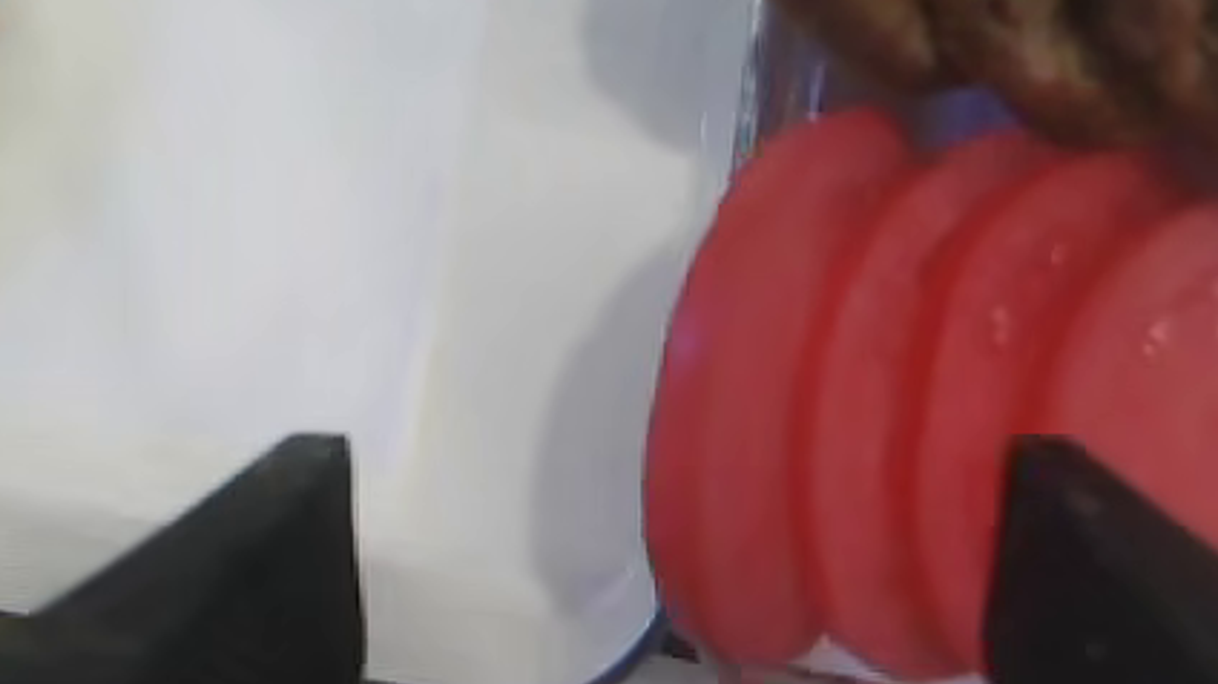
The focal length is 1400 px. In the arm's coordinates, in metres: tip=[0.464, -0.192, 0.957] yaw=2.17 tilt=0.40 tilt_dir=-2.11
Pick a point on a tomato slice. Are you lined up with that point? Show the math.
Tomato slice: pixel (719, 438)
Spot straight below the gripper: (745, 449)
Gap right in the picture ~ -0.003 m
Gap up in the picture ~ 0.001 m
Picture right, in the arm's axes = (cos(yaw), sin(yaw)) = (cos(2.17), sin(2.17)) = (-0.564, 0.826)
Picture up, in the arm's axes = (-sin(yaw), cos(yaw)) = (-0.826, -0.564)
Move = gap right * picture right + gap up * picture up = -0.003 * (-0.564, 0.826) + 0.001 * (-0.826, -0.564) = (0.001, -0.003) m
Target = tip + move = (0.464, -0.192) + (0.001, -0.003) = (0.465, -0.195) m
Distance to move = sqrt(0.001**2 + (-0.003)**2) = 0.003 m
Lined up (within 0.02 m)? 0.003 < 0.02, so yes
